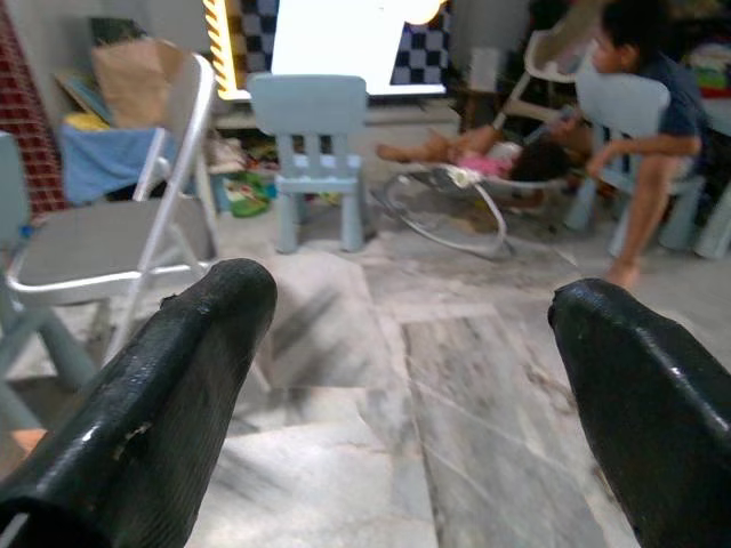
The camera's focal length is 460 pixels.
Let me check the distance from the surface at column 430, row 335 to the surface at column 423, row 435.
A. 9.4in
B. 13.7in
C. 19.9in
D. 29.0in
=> B
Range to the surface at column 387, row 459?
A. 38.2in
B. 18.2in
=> A
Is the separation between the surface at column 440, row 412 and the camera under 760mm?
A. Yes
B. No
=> B
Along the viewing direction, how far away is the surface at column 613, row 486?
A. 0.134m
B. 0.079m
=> B
